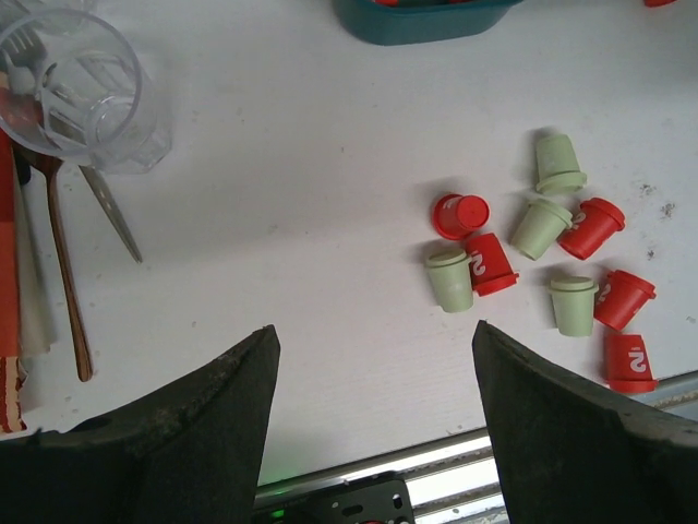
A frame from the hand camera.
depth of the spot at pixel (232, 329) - 33 centimetres
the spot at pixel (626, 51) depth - 37 centimetres
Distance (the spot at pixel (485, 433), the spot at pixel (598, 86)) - 31 centimetres
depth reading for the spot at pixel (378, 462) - 34 centimetres
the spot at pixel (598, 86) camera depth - 36 centimetres
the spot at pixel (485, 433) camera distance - 35 centimetres
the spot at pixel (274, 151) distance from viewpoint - 34 centimetres
